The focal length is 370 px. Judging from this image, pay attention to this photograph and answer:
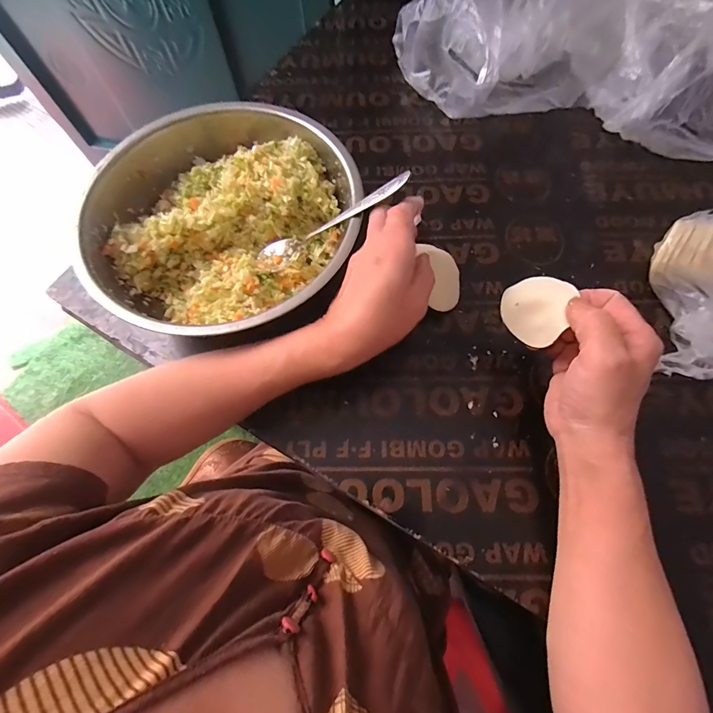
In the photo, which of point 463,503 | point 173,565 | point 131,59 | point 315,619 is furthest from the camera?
point 131,59

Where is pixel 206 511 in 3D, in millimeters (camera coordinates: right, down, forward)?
(-97, 101, 241)

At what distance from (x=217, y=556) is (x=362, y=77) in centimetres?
57.7

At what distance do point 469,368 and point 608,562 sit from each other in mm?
176

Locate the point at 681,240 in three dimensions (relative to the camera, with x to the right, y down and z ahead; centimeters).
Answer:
(30.0, -10.8, 34.3)

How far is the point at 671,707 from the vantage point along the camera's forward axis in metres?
0.212

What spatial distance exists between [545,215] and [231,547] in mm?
437

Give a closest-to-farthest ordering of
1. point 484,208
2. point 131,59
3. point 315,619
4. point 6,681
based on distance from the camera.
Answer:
1. point 6,681
2. point 315,619
3. point 484,208
4. point 131,59

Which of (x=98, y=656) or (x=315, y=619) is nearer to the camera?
(x=98, y=656)

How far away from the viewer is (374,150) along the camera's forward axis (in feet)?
1.497

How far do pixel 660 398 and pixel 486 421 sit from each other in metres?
0.164

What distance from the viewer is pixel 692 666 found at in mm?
224

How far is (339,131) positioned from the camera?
464 millimetres

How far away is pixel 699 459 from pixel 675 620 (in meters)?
0.151

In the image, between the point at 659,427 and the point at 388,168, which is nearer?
the point at 659,427

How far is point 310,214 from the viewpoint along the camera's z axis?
0.384 meters

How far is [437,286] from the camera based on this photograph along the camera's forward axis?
36.1cm

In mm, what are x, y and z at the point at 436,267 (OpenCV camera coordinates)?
(76, -85, 357)

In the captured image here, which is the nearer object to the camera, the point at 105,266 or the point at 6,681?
the point at 6,681

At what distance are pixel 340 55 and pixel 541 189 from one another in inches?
13.15

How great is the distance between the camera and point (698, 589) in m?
0.283

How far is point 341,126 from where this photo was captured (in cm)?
46.8

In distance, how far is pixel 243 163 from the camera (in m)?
0.370
